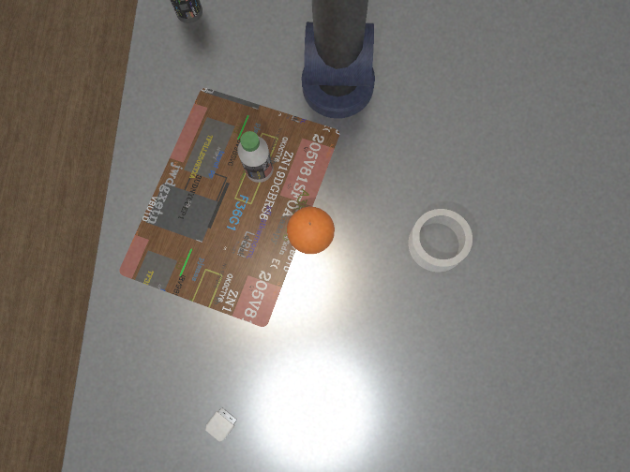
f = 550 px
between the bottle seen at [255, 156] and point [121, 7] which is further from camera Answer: Point [121, 7]
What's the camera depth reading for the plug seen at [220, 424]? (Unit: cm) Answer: 89.5 cm
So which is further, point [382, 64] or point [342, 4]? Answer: Point [382, 64]
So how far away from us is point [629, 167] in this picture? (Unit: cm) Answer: 99.7 cm
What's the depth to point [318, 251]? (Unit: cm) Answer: 92.7 cm
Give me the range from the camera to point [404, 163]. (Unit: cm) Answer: 101.0 cm
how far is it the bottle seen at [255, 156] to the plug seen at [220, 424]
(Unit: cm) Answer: 44.1 cm
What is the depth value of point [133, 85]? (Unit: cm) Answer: 106.4 cm
